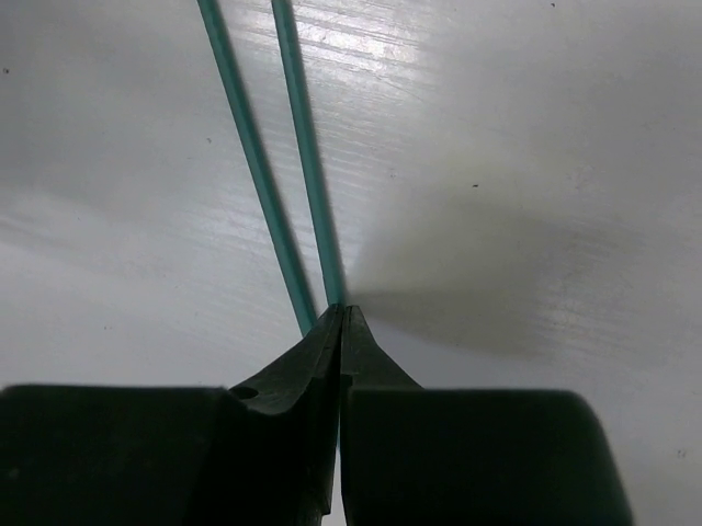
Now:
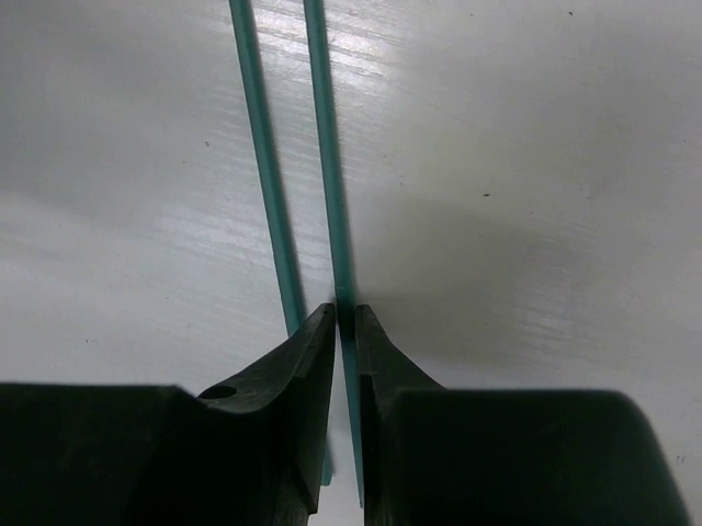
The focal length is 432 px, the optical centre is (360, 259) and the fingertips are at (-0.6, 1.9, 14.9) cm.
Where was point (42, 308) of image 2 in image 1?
[63, 296]
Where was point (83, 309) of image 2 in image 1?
[101, 298]
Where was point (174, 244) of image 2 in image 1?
[181, 236]
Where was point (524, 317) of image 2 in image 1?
[517, 307]
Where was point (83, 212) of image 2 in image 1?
[97, 205]
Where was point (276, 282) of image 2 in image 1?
[280, 272]
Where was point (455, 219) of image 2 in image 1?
[446, 210]
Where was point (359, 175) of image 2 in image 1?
[351, 168]
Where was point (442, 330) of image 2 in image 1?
[436, 320]
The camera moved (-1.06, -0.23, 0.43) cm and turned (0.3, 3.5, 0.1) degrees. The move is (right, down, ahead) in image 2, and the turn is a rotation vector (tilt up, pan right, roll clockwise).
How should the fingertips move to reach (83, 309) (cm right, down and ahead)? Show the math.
Same point in image 1: (101, 298)
Lens distortion: small
Without the rotation = (101, 298) rotated by (-0.3, -3.5, -0.1) degrees = (64, 302)
Shift in x = 64 − 83 = -19 px
Pixels from centre = 64 − 360 = -296 px
Depth = (focal length × move right − pixels from centre × move ahead) ÷ shift = (432 × (-1.06) − (-296) × 0.43) ÷ (-19) = (-457.92 − (-127.28)) ÷ (-19) = -330.64 ÷ (-19) = 17.4 cm
Right of the camera = (x − centre x) × depth ÷ focal length = (83 − 360) × 17.4 ÷ 432 = -11.2 cm
Down from the camera = (y − centre y) × depth ÷ focal length = (309 − 259) × 17.4 ÷ 432 = 2.0 cm
From the fingertips = (right, down, depth) − fingertips = (-11.2, 2.0, 17.4) − (-0.6, 1.9, 14.9) = (-10.6, 0.1, 2.5) cm
Between the fingers? no
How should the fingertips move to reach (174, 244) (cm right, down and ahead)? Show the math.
Same point in image 1: (181, 236)
Lens distortion: small
Without the rotation = (181, 236) rotated by (-0.3, -3.5, -0.1) degrees = (149, 238)
Shift in x = 149 − 174 = -25 px
Pixels from centre = 149 − 360 = -211 px
Depth = (focal length × move right − pixels from centre × move ahead) ÷ shift = (432 × (-1.06) − (-211) × 0.43) ÷ (-25) = (-457.92 − (-90.73)) ÷ (-25) = -367.19 ÷ (-25) = 14.7 cm
Right of the camera = (x − centre x) × depth ÷ focal length = (174 − 360) × 14.7 ÷ 432 = -6.3 cm
Down from the camera = (y − centre y) × depth ÷ focal length = (244 − 259) × 14.7 ÷ 432 = -0.5 cm
From the fingertips = (right, down, depth) − fingertips = (-6.3, -0.5, 14.7) − (-0.6, 1.9, 14.9) = (-5.7, -2.4, -0.2) cm
Between the fingers? no
